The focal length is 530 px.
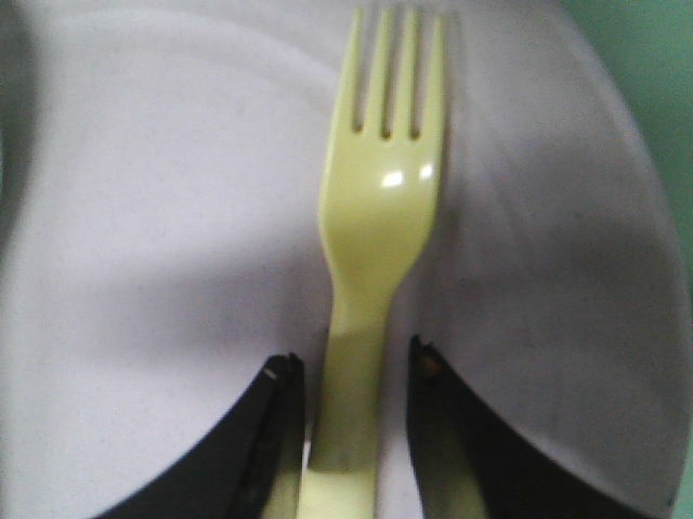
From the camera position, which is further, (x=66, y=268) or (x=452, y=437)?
(x=66, y=268)

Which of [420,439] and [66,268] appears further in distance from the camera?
[66,268]

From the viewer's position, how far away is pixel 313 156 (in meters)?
0.122

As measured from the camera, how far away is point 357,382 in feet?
0.388

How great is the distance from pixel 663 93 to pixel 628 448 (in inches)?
2.91

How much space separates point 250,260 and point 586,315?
76 mm

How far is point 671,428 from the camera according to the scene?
0.102m

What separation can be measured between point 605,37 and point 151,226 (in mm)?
110

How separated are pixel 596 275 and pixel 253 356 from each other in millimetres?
81

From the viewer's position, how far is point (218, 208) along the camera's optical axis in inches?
4.99

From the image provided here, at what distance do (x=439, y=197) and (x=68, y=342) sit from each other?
0.100 meters

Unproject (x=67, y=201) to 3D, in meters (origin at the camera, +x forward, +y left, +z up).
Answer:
(0.130, 0.067, 0.011)

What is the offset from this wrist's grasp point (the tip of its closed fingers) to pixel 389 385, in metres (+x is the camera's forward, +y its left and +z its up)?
(0.010, -0.008, -0.001)

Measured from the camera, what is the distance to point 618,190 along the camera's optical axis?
0.106 metres

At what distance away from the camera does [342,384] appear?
119 mm

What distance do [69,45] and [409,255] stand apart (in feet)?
0.297

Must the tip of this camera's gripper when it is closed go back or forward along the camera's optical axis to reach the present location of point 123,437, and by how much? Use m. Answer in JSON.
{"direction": "forward", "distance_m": 0.025}

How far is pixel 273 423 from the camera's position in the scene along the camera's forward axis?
8.5cm

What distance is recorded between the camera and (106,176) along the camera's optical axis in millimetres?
128

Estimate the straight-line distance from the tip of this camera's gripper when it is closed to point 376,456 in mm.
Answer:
19

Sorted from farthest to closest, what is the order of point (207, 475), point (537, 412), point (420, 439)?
point (537, 412) → point (420, 439) → point (207, 475)

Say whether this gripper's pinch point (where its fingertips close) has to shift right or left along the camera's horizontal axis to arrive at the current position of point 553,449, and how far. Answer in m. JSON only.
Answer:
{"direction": "right", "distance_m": 0.044}

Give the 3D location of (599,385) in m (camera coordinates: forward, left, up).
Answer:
(0.112, -0.053, -0.029)

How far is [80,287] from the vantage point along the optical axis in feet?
0.440

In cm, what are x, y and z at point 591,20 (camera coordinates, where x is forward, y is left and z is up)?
(11.2, -5.2, 4.7)

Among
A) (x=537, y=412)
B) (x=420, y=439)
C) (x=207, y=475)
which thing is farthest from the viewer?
(x=537, y=412)

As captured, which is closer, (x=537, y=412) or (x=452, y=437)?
(x=452, y=437)
